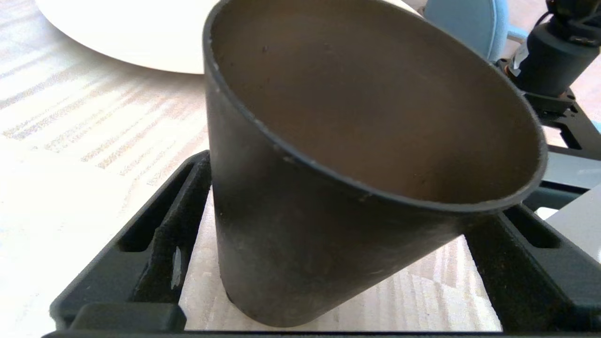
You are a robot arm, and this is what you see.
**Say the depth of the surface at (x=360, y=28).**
13.6 centimeters

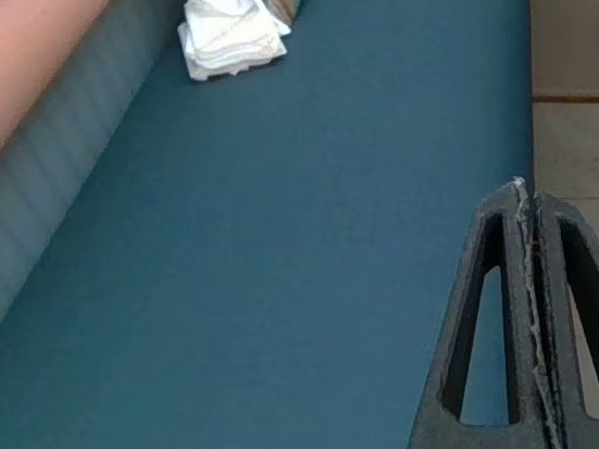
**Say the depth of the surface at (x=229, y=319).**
75.8 centimeters

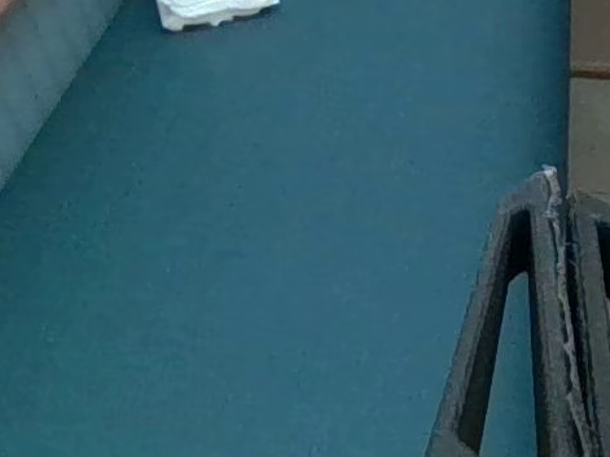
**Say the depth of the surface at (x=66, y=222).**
86.6 centimeters

